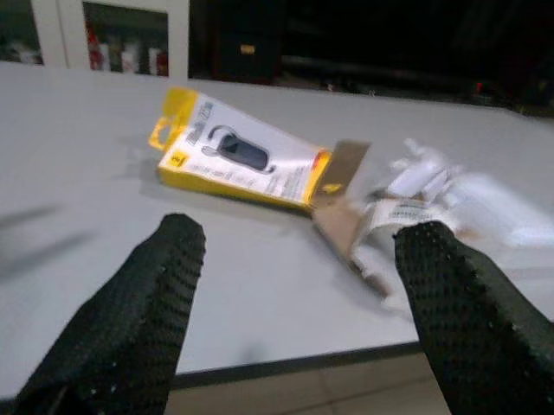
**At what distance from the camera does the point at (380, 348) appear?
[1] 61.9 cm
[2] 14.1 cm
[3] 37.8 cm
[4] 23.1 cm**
[4]

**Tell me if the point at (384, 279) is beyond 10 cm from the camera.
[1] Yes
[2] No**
[1]

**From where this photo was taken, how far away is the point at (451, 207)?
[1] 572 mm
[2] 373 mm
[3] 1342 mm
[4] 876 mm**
[2]

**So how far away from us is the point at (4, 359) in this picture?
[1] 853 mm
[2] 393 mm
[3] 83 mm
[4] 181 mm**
[4]

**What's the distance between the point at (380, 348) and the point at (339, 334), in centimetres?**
2.8 cm

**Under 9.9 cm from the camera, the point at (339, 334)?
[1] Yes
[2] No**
[2]

